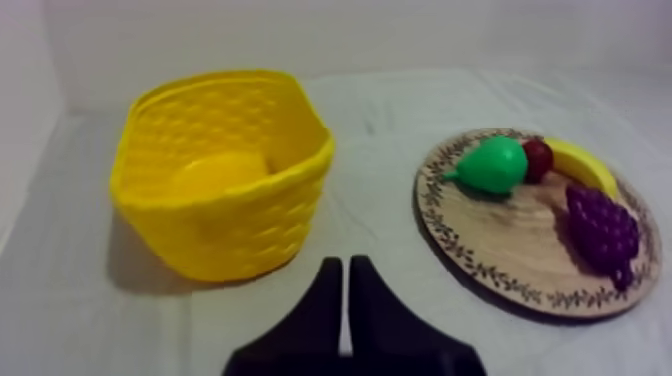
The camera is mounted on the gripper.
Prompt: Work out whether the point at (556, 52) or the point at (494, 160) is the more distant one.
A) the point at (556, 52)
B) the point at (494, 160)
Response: A)

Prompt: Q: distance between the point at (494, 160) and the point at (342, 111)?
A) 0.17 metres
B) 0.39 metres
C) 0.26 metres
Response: C)

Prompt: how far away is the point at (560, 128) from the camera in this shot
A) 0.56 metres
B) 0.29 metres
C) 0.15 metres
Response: A)

